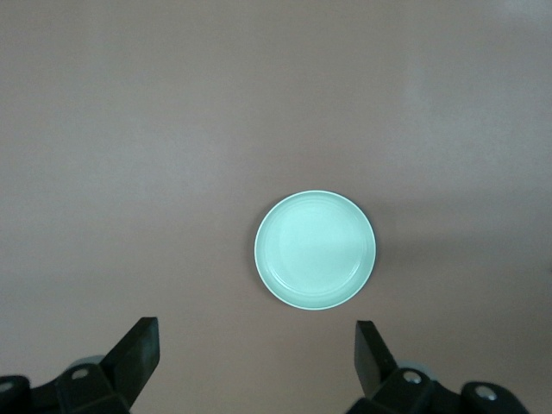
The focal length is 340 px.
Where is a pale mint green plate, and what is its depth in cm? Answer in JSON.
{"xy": [315, 241], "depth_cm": 57.0}
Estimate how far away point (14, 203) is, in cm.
56.4
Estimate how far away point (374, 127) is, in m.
0.561
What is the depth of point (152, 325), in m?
0.143
